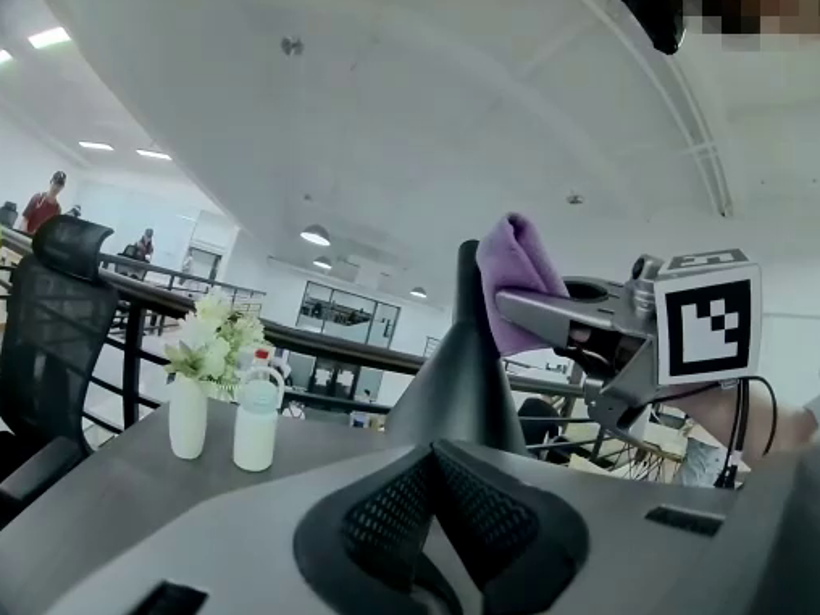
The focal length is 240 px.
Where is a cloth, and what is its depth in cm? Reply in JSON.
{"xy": [510, 255], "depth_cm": 18.6}
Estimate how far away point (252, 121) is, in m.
2.07
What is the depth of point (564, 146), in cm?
228.1
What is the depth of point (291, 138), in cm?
265.4
